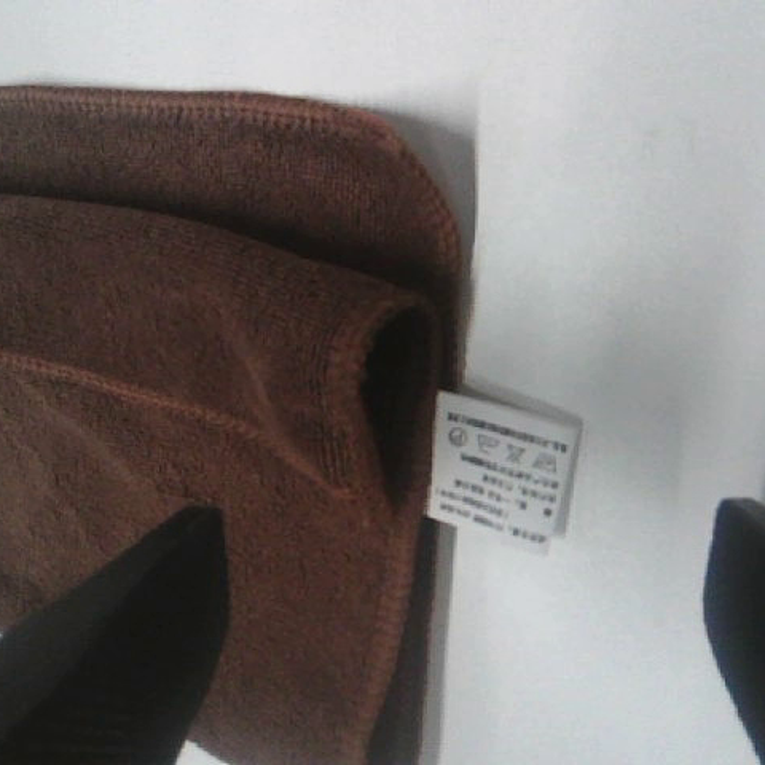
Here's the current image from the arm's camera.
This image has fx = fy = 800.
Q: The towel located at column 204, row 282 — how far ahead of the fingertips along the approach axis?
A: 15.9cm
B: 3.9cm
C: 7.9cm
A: B: 3.9cm
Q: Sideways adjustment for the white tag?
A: Right by 0.7cm.
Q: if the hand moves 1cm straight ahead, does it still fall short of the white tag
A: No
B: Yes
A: B: Yes
